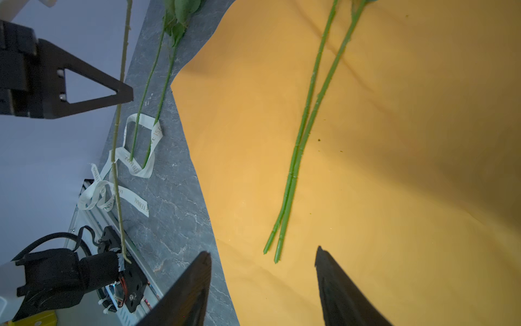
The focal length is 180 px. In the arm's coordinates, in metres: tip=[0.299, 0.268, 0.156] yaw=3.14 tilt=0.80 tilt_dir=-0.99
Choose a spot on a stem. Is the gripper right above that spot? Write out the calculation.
Stem: pixel (281, 242)
Where the gripper would land: (320, 221)
Offset right in the picture ≈ -0.049 m
Offset up in the picture ≈ -0.027 m
Picture right, in the arm's axes = (cos(yaw), sin(yaw)) = (cos(3.14), sin(3.14)) = (-1.000, 0.002)
Picture up, in the arm's axes = (-sin(yaw), cos(yaw)) = (-0.002, -1.000)
Move = offset right × picture right + offset up × picture up = -0.049 × (-1.000, 0.002) + (-0.027) × (-0.002, -1.000) = (0.049, 0.027) m
Target = tip + move = (0.299, 0.268) + (0.049, 0.027) = (0.348, 0.295) m
Length of the move = √(0.049² + 0.027²) = 0.056 m
Lined up (within 0.02 m)? 0.056 ≥ 0.02, so no
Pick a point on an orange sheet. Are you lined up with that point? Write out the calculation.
Orange sheet: pixel (409, 185)
Where the gripper would land: (320, 221)
Offset right in the picture ≈ 0.089 m
Offset up in the picture ≈ 0.038 m
Picture right, in the arm's axes = (cos(yaw), sin(yaw)) = (cos(3.14), sin(3.14)) = (-1.000, 0.002)
Picture up, in the arm's axes = (-sin(yaw), cos(yaw)) = (-0.002, -1.000)
Move = offset right × picture right + offset up × picture up = 0.089 × (-1.000, 0.002) + 0.038 × (-0.002, -1.000) = (-0.089, -0.038) m
Target = tip + move = (0.299, 0.268) + (-0.089, -0.038) = (0.210, 0.230) m
Length of the move = √((-0.089)² + (-0.038)²) = 0.097 m
Lined up (within 0.02 m)? 0.097 ≥ 0.02, so no
